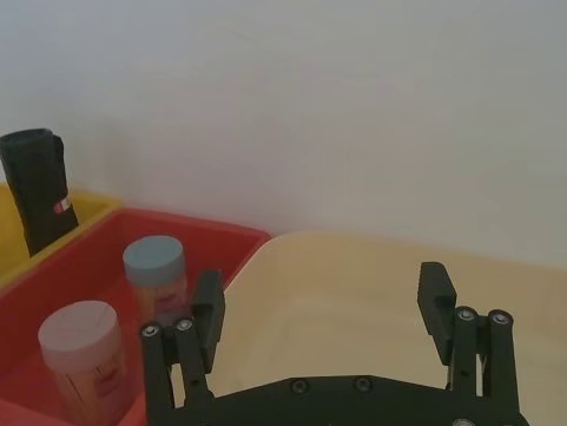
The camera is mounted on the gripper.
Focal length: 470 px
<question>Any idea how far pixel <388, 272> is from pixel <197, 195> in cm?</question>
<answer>21.0 centimeters</answer>
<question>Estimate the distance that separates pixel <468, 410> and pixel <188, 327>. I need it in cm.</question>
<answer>8.5 centimeters</answer>
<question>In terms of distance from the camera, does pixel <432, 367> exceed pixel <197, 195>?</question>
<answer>no</answer>
